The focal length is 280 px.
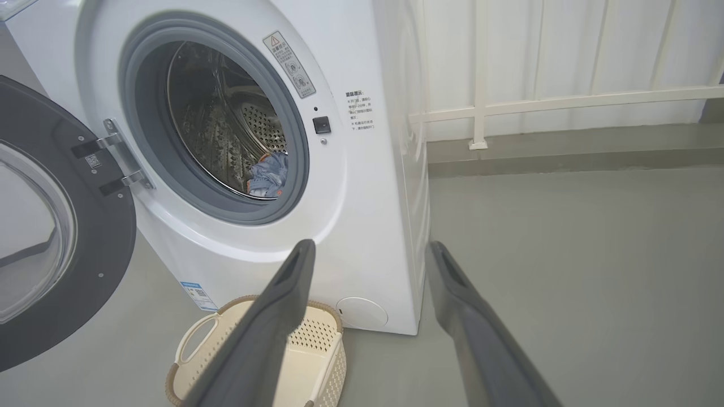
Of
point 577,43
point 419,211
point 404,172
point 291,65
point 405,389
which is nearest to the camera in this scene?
point 291,65

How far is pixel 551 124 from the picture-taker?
1.171 meters

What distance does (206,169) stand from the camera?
0.593 meters

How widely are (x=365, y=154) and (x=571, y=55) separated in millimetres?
1110

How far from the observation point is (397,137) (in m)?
0.367

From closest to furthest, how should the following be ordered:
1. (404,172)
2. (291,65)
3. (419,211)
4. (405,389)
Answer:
1. (291,65)
2. (404,172)
3. (405,389)
4. (419,211)

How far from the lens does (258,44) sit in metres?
0.341

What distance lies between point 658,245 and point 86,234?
1.249m

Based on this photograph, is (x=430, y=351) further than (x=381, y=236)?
Yes

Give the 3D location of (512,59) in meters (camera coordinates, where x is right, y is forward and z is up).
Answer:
(0.584, 1.042, 0.638)

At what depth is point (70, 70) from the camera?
41.1 centimetres

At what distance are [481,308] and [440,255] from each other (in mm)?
27

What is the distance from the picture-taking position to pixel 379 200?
40.5 cm

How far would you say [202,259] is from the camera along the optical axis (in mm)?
609

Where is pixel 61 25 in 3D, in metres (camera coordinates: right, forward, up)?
(-0.438, 0.372, 0.293)

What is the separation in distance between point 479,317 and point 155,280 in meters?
1.194

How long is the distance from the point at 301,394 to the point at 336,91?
0.551 metres

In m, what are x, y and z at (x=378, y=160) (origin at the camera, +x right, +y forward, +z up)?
(0.023, 0.369, 0.087)

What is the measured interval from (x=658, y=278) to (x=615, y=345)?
24.0 centimetres

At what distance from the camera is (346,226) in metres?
0.449

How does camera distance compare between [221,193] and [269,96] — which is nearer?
[269,96]

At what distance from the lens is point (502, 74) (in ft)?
3.533
